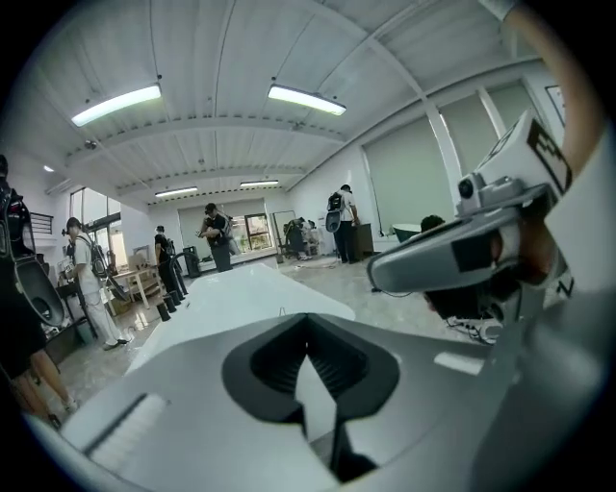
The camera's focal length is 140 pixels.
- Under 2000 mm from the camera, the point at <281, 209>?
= no
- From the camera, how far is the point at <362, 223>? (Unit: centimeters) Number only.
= 325.0
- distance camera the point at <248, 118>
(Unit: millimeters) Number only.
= 1798
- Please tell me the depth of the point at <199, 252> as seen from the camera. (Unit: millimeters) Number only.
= 4340
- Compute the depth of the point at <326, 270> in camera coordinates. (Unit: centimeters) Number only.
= 272.6
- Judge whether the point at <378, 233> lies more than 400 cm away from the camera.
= no
